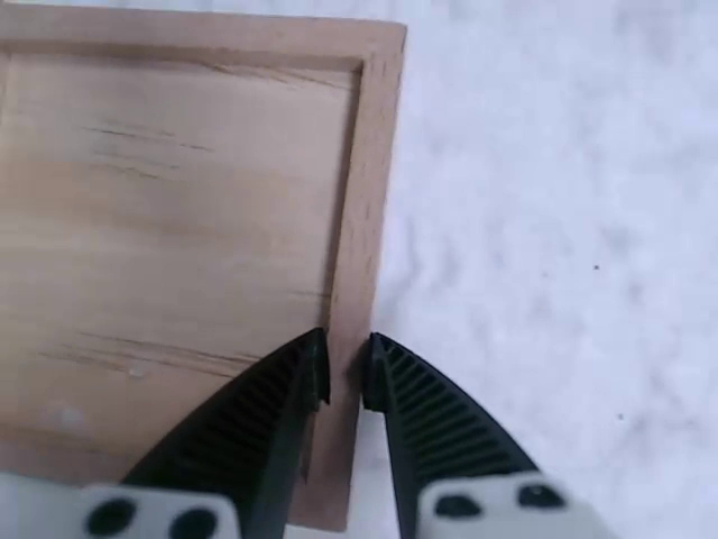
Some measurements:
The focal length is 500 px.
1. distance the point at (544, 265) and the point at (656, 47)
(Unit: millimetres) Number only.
59
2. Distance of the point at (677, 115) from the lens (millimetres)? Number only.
122
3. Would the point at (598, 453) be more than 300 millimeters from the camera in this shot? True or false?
false
